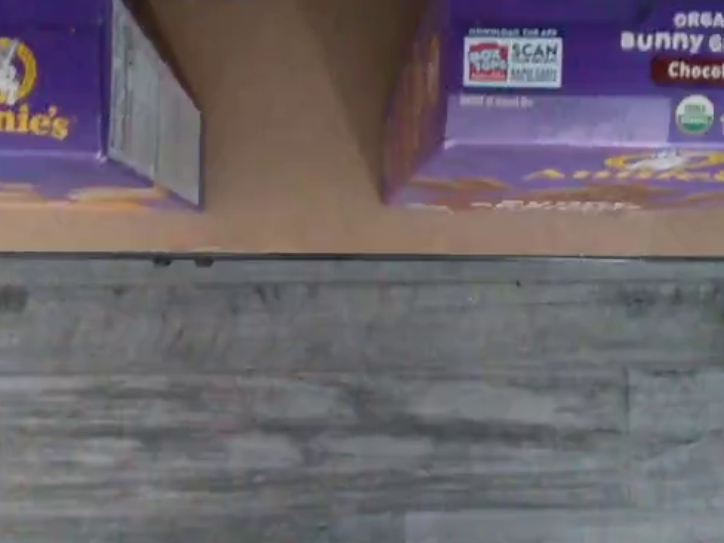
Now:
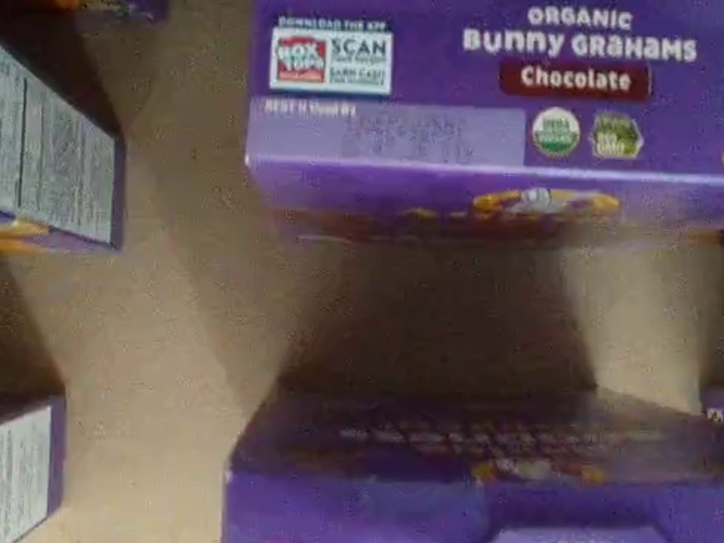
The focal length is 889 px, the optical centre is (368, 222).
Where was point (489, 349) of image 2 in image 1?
hidden
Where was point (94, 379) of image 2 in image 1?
[227, 106]
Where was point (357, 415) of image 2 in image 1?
hidden
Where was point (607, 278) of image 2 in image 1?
hidden
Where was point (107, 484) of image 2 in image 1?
[241, 195]
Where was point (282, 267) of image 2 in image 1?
[388, 13]
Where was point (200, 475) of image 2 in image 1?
[320, 190]
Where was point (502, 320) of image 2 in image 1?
hidden
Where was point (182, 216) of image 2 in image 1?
out of view
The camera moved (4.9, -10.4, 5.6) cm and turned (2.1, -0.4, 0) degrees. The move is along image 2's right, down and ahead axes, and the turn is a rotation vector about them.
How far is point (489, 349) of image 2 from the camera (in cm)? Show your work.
In image 1: hidden, so can't triangulate
Depth ≈ 37.9 cm
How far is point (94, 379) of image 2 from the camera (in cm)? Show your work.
In image 1: (227, 106)
Lens distortion: small
Without the rotation = (227, 106) rotated by (-2.1, 0.4, 0) degrees = (234, 139)
Shift in y = 139 - 379 = -240 px
Pixels from centre = 139 - 222 = -83 px
Depth = (focal length × move down - pixels from centre × move ahead) / shift = (889 × (-10.4) - (-83) × 5.6) / (-240) = (-9245.6 - (-464.8)) / (-240) = -8780.8 / (-240) = 36.6 cm
